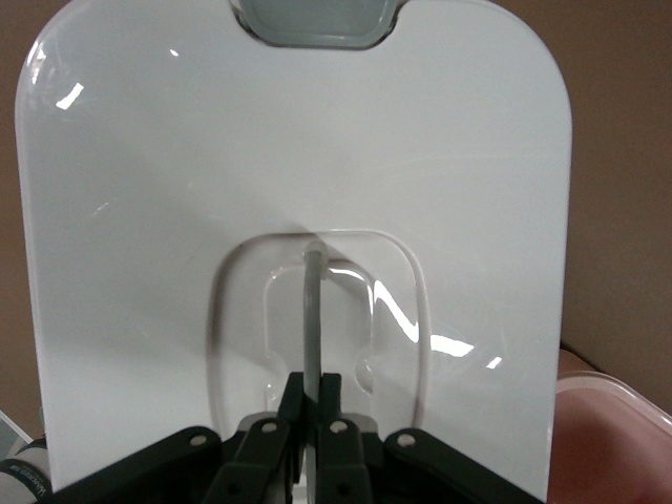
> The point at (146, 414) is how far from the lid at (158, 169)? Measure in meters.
0.107
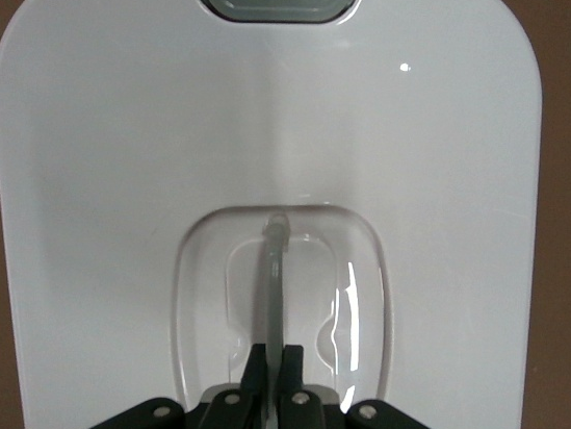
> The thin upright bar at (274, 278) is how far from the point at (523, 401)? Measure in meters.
0.169
